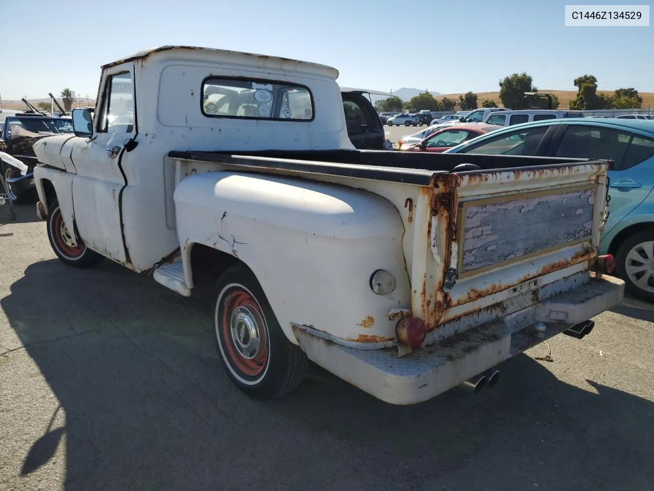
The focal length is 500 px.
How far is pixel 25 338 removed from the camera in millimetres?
3926

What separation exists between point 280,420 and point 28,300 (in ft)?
10.3

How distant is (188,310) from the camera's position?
4539mm

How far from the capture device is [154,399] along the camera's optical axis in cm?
310

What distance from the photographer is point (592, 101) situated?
4428 cm

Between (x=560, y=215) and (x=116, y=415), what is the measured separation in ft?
9.34

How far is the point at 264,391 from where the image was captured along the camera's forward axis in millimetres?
2938

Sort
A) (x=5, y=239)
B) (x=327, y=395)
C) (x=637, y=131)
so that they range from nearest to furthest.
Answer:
(x=327, y=395) → (x=637, y=131) → (x=5, y=239)

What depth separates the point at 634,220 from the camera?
182 inches

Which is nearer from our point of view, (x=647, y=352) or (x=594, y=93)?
(x=647, y=352)

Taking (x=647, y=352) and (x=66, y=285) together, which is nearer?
(x=647, y=352)

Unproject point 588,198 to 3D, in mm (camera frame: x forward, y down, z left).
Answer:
(3113, -294, -1627)

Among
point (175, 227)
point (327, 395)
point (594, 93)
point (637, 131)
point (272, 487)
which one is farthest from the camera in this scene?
point (594, 93)

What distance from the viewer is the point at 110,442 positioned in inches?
106

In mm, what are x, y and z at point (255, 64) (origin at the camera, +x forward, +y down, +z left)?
(4238, -1531, 608)

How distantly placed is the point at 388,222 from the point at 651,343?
297 cm

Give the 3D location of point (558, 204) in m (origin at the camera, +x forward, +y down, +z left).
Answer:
(2.88, -0.23, -1.33)

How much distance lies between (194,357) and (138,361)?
1.30 feet

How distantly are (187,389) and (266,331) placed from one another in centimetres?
80

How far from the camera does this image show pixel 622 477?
8.08ft

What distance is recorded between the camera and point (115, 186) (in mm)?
3852

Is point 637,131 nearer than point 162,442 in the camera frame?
No

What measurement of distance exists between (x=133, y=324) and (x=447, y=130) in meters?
9.07
